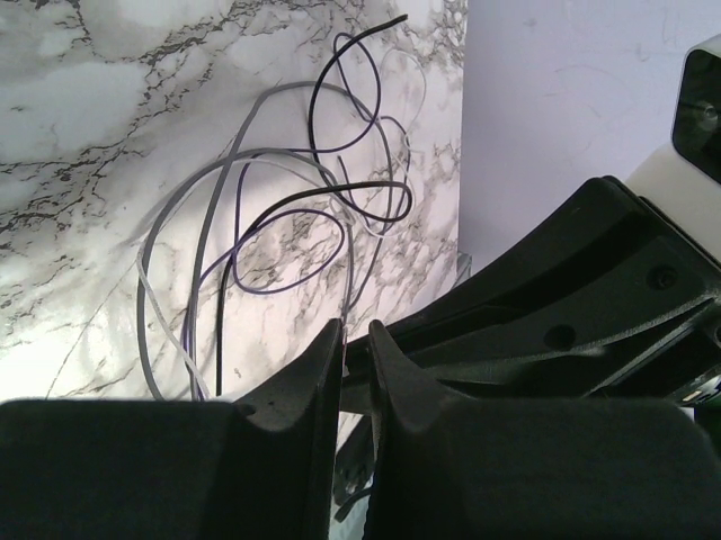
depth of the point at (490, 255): 68.8 centimeters
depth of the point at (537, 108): 55.5 centimeters
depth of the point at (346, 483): 39.5 centimeters
